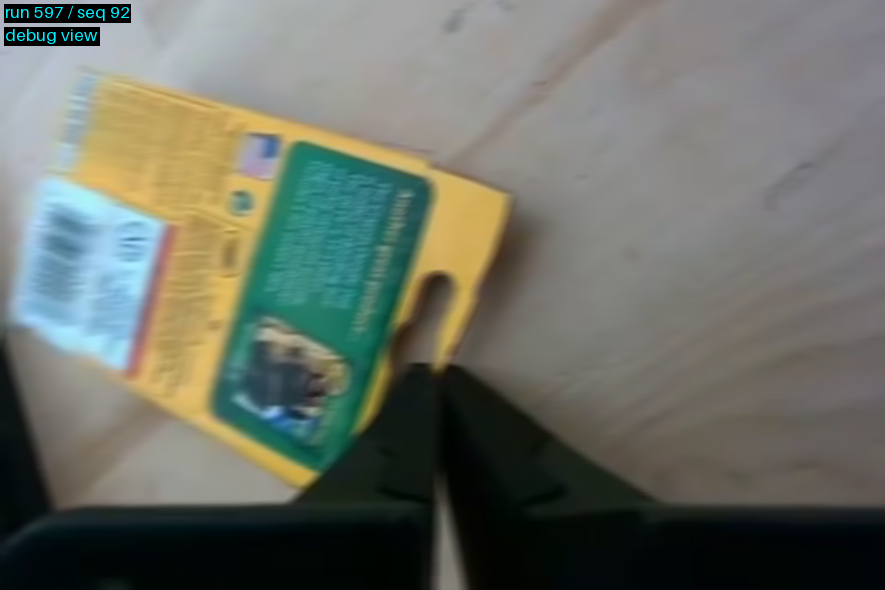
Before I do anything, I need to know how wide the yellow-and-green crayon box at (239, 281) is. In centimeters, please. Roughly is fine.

7 cm.

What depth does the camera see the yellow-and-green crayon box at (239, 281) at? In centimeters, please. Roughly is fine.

12 cm.

